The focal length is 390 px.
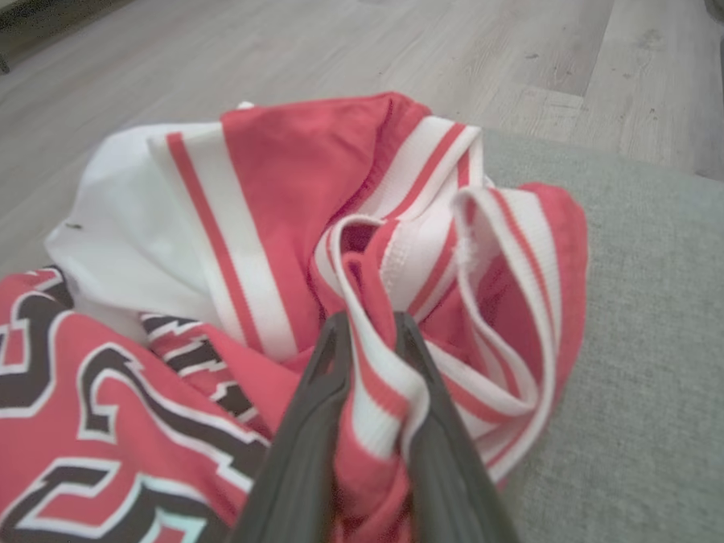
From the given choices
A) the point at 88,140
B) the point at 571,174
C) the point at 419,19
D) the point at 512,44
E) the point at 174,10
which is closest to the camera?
the point at 571,174

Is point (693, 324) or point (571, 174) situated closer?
point (693, 324)

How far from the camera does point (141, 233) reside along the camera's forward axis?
129 millimetres

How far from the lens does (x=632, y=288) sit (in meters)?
0.136

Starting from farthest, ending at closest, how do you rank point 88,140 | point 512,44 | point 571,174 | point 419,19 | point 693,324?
point 419,19 → point 512,44 → point 88,140 → point 571,174 → point 693,324

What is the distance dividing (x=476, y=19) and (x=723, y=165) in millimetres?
759

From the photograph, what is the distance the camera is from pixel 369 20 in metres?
1.174

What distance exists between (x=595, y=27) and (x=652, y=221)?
1.237 m

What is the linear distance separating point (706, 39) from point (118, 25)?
173.4 centimetres

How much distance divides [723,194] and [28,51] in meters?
1.729

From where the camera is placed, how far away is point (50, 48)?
1224 millimetres

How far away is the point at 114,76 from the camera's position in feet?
3.519

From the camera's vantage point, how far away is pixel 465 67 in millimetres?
977

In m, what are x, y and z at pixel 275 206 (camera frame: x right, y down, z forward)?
(-0.027, -0.020, 0.125)

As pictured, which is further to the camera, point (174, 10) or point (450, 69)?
point (174, 10)

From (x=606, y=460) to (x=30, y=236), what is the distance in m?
0.924

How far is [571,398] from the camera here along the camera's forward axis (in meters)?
0.113

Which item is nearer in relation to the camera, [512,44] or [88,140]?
[88,140]

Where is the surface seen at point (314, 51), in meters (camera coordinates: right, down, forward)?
(-0.125, -0.590, 1.078)

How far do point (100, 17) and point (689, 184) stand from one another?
1.769 meters

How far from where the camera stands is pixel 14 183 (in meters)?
0.822

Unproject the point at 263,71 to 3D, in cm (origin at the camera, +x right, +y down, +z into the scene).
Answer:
(-25.0, -50.7, 102.5)

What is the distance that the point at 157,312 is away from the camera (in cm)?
12.9
